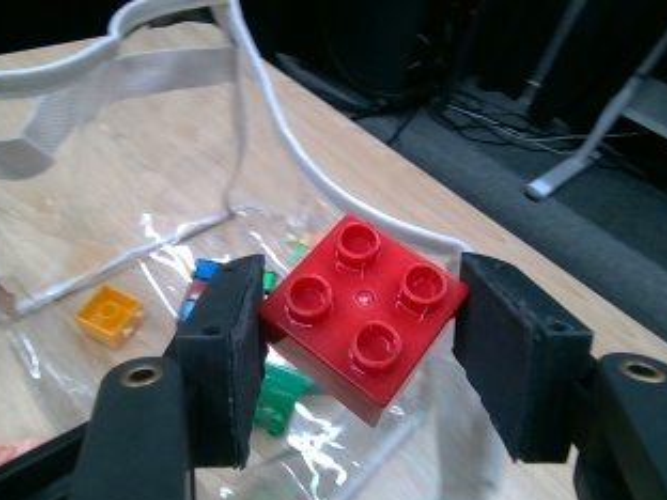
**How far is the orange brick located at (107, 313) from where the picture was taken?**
about 32.2 cm

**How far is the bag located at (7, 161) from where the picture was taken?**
about 20.2 cm

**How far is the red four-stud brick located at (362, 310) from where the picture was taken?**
about 8.9 cm

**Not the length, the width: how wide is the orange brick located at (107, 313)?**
about 3.7 cm

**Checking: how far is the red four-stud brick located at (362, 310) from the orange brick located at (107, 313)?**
about 28.2 cm

